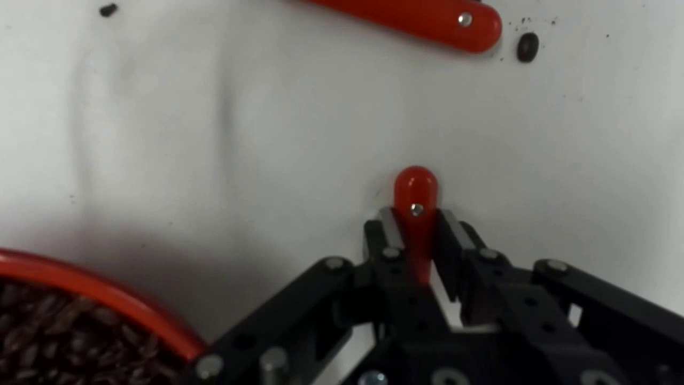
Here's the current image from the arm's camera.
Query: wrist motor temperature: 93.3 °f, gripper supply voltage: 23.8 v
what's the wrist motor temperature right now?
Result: the wrist motor is at 93.3 °f.
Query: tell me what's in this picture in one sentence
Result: a black gripper is closed around a red handle-like object on a white surface, with another red handle at the top and a red-rimmed container of dark beans at the lower left.
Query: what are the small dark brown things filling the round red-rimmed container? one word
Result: beans
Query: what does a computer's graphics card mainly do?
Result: renders images for the display
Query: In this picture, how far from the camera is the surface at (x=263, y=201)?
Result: 0.162 m
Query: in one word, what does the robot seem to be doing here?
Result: grasping
